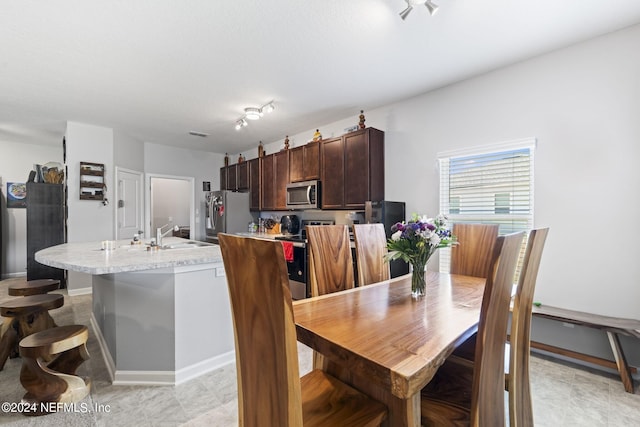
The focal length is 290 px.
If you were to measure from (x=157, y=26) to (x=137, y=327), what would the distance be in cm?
218

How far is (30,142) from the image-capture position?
5465mm

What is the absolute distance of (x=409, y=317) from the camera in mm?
1262

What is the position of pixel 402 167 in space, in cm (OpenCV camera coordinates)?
(101, -56, 351)

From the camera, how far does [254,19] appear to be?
2.03 meters

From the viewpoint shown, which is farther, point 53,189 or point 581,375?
point 53,189

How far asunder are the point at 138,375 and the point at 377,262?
1.91m

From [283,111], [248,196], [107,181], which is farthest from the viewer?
[248,196]

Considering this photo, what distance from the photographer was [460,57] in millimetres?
2525

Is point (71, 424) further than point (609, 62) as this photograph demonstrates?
No

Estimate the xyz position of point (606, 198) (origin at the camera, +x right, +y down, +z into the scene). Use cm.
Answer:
(221, -12, 221)

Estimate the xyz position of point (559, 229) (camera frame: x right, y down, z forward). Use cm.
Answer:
(202, 13, 241)

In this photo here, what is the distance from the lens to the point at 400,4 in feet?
6.19

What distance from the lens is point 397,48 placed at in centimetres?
237

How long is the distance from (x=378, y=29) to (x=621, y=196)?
7.26ft

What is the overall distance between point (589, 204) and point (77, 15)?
4.05 metres

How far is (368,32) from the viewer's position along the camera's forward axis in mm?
2164

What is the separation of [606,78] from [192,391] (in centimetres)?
385

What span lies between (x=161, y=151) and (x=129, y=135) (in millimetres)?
708

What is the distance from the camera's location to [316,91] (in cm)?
321

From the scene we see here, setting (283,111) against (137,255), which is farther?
(283,111)

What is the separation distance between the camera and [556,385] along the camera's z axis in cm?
207

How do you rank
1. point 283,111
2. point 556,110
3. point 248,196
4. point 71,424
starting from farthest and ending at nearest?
point 248,196, point 283,111, point 556,110, point 71,424
